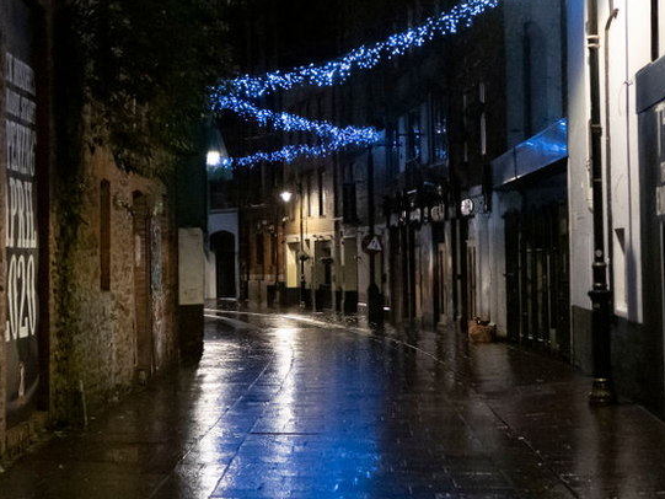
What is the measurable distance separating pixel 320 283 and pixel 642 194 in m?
36.9

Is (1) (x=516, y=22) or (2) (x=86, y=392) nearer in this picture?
(2) (x=86, y=392)

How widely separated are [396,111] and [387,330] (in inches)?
331

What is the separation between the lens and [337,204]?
47751 millimetres

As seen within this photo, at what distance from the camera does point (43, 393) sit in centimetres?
1242

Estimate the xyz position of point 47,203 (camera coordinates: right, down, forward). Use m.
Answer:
(-2.90, -0.47, 12.36)

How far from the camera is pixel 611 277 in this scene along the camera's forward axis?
16.0 metres

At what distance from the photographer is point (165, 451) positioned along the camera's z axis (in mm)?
11182

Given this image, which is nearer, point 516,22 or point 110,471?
point 110,471

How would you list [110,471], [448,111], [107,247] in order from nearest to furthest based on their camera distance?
[110,471] → [107,247] → [448,111]

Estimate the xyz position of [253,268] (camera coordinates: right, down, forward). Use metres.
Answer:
(-3.99, 0.96, 61.78)

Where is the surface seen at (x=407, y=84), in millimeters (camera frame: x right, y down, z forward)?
(2235, -4929, 36157)

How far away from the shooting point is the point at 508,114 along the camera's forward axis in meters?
25.4

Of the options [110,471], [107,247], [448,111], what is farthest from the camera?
[448,111]

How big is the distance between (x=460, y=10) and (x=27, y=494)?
18651mm

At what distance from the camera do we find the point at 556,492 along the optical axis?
914cm

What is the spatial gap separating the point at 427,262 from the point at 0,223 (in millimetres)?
25211

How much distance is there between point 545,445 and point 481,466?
4.29 ft

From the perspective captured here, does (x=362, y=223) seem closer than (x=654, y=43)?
No

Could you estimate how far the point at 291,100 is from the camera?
5441 centimetres

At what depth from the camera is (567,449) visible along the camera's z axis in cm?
1117

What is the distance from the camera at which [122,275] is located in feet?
53.8

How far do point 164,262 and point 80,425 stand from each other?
7.80 m
